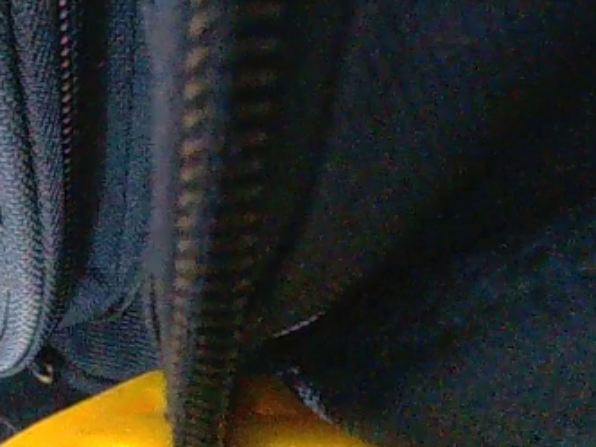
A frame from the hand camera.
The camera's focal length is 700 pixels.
**am i right that point (262, 394) is further from camera than point (248, 85)**
Yep.

**How far does point (262, 394) sit from point (257, 185), in inches?**
About 1.5 inches.

**Point (399, 108) — depth, in inches?**
About 2.3 inches.

**Which is farther away in this picture, point (329, 363) or point (257, 185)?**
Point (329, 363).

**Point (212, 359) — depth, in inches?**
About 2.6 inches.

**distance camera point (228, 92)
In inches, please.**
About 2.0 inches.

